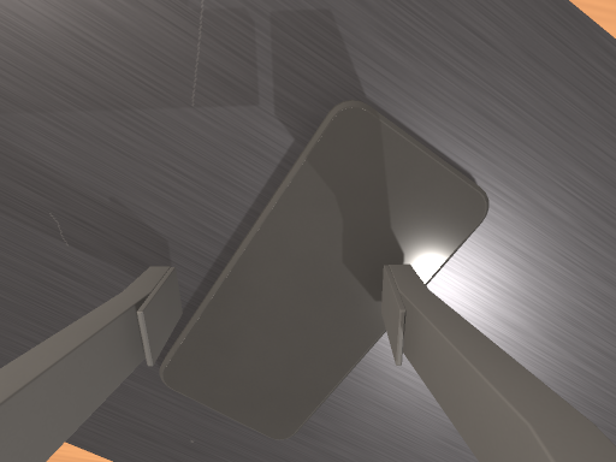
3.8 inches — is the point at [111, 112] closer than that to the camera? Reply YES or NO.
NO
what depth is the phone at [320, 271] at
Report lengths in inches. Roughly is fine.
6
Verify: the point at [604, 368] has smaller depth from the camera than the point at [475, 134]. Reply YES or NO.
NO
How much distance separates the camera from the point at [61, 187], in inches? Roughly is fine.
6
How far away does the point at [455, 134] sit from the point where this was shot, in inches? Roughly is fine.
6
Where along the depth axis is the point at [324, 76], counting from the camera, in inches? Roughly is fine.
5
